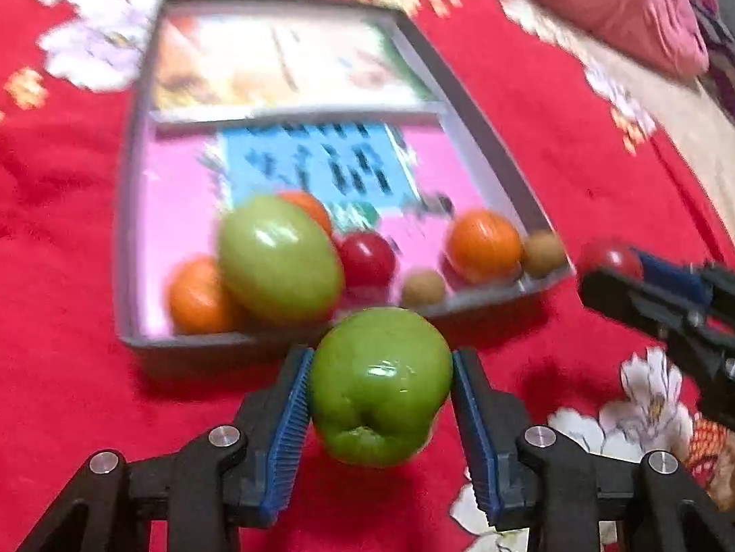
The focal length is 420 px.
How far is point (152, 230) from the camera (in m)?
0.186
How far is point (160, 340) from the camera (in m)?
0.131
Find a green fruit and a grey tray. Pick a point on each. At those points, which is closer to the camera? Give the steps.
Green fruit: at (380, 381), depth ≈ 10.0 cm
Grey tray: at (132, 165), depth ≈ 18.0 cm
Depths: 10.0 < 18.0
Closer to the camera: green fruit
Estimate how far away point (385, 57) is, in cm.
32.7
